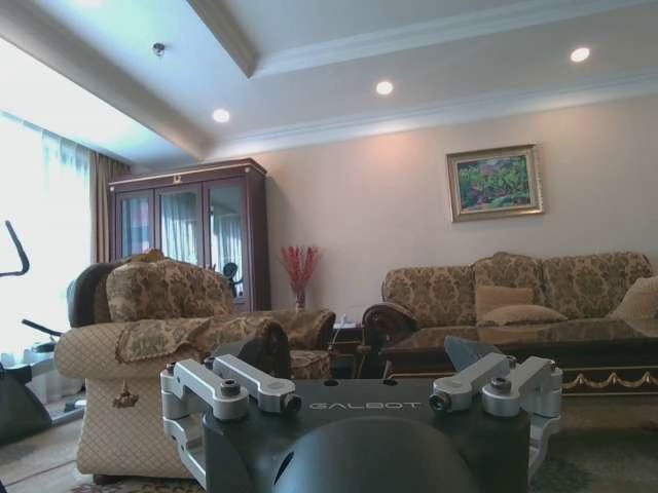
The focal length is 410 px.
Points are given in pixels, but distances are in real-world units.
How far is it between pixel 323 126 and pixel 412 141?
0.895m

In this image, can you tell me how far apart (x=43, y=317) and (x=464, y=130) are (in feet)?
13.343

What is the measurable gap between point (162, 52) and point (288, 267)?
1.961 m

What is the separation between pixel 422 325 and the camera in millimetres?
3260

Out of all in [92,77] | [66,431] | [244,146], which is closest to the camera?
[66,431]

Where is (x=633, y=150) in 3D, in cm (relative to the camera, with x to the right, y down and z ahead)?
(258.9, -87.5, 343.1)

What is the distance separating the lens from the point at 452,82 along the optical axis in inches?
136.50

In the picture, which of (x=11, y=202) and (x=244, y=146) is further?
(x=244, y=146)

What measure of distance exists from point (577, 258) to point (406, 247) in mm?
1375

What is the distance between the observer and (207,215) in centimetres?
374.8

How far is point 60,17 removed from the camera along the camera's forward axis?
240.6 centimetres

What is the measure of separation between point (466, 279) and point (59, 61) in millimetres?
3289

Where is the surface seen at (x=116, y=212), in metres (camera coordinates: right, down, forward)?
(-2.144, -0.406, 4.029)

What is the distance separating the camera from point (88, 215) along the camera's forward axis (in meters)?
3.943

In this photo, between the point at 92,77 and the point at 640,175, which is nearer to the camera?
the point at 92,77

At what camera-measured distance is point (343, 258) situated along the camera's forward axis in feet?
12.651

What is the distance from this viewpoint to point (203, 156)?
4.276 m

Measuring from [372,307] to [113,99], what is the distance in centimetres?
248.2

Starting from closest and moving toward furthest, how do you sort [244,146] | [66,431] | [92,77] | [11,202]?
[66,431], [92,77], [11,202], [244,146]

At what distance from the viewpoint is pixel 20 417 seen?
2.378m

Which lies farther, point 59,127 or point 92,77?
point 59,127

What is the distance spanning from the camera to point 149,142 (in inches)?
148.02

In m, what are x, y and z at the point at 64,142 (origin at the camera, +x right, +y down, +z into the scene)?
(-2.515, -1.043, 3.783)
